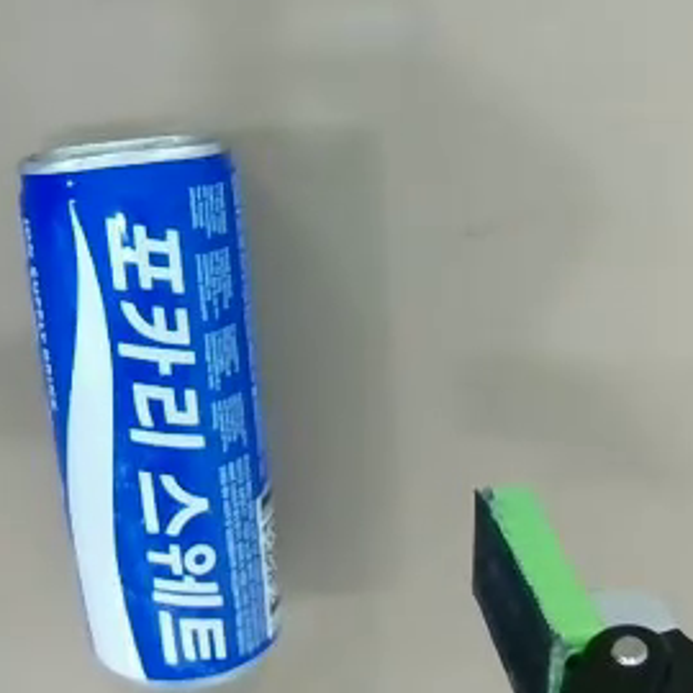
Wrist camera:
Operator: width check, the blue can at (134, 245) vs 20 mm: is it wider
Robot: Yes
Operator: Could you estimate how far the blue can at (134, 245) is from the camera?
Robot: 7.6 in
